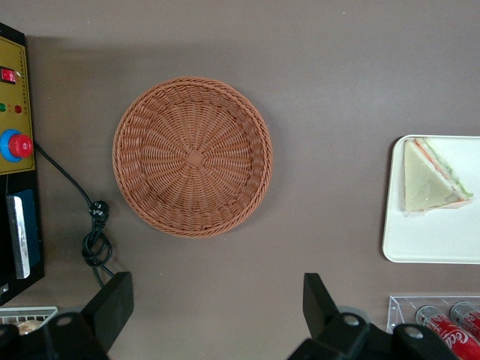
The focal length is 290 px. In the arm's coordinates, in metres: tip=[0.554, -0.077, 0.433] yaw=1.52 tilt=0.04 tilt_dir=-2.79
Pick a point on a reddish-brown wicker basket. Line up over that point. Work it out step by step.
Reddish-brown wicker basket: pixel (193, 155)
Going straight down, the gripper lands at: (238, 183)
Error right in the picture ≈ -0.087 m
Error up in the picture ≈ 0.056 m
Picture right, in the arm's axes = (cos(yaw), sin(yaw)) = (cos(1.52), sin(1.52)) = (0.051, 0.999)
Picture up, in the arm's axes = (-sin(yaw), cos(yaw)) = (-0.999, 0.051)
Move = error right × picture right + error up × picture up = -0.087 × (0.051, 0.999) + 0.056 × (-0.999, 0.051) = (-0.060, -0.084) m
New position = tip + move = (0.554, -0.077) + (-0.060, -0.084) = (0.494, -0.161) m
Length of the move = √((-0.060)² + (-0.084)²) = 0.103 m
Already lined up (within 0.02 m)? 0.103 ≥ 0.02, so no
